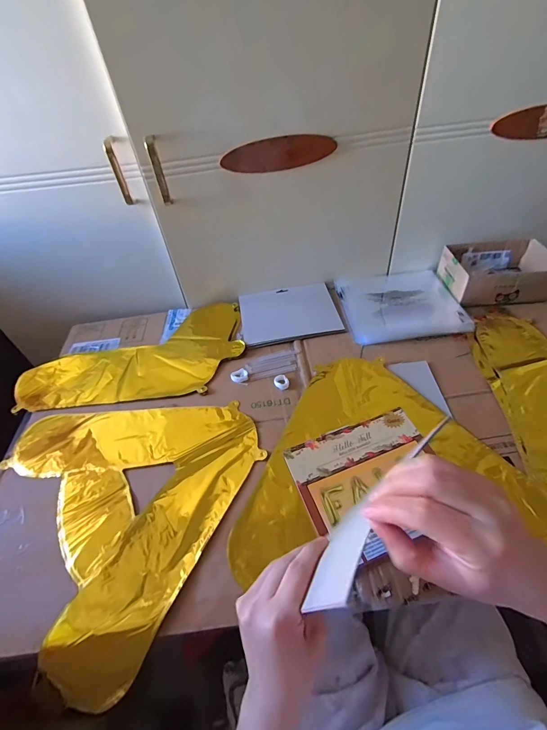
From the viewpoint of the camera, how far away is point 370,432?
505 mm

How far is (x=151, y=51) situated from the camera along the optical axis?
1.563 ft

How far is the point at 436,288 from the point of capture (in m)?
0.750

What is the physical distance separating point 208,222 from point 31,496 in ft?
1.743

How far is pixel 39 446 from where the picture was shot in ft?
1.786

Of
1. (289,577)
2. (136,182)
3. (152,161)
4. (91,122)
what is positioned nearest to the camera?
(289,577)

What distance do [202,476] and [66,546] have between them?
7.35 inches

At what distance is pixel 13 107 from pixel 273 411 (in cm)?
89.9

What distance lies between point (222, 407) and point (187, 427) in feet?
0.209

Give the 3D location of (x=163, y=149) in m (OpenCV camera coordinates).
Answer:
(-0.175, -0.344, 0.544)

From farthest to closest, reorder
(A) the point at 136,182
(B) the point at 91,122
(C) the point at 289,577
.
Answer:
(B) the point at 91,122
(A) the point at 136,182
(C) the point at 289,577

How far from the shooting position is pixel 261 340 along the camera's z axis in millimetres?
664

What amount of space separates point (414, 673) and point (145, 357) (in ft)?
2.147

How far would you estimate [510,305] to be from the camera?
683 millimetres

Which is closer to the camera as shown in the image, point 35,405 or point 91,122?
point 35,405

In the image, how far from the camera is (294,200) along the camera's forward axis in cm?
62.8

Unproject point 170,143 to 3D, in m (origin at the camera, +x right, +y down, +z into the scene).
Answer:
(-0.164, -0.352, 0.544)

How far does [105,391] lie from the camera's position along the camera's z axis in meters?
0.618

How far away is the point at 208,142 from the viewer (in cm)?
55.9

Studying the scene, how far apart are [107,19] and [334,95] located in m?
0.327

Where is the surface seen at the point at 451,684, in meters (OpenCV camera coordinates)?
(0.227, 0.406, 0.435)

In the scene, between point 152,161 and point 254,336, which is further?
point 254,336

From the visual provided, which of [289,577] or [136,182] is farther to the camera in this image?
[136,182]
